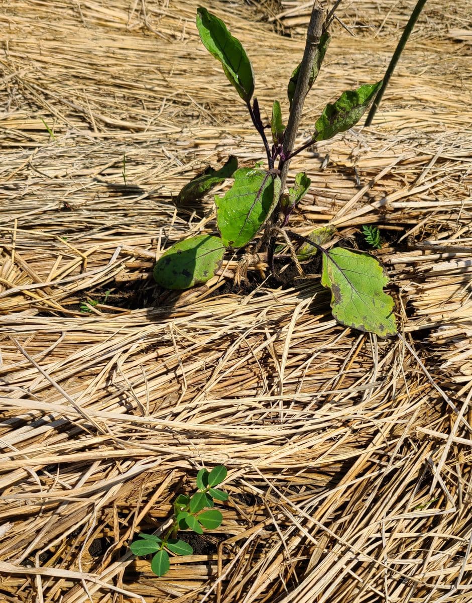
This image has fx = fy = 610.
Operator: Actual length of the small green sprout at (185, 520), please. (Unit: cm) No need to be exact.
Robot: Around 9 centimetres long.
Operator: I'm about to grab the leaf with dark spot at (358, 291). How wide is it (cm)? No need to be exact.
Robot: It's about 6 centimetres across.
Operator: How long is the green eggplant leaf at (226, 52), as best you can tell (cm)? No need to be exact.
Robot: 9 centimetres end to end.
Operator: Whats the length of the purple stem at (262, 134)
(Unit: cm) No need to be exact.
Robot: I'd say 7 centimetres.
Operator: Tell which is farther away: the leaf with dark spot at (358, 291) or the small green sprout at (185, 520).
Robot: Looks like the leaf with dark spot.
